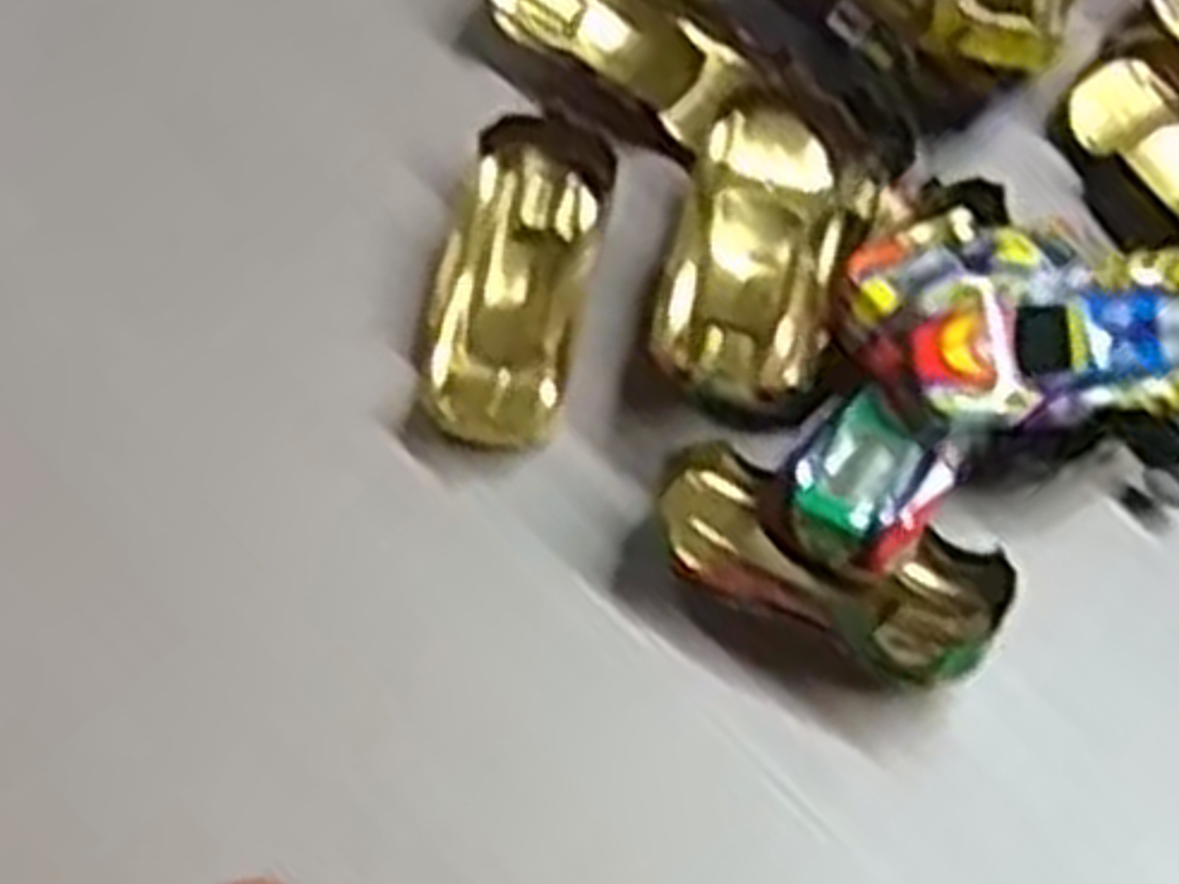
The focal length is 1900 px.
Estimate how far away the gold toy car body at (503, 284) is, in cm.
35.9
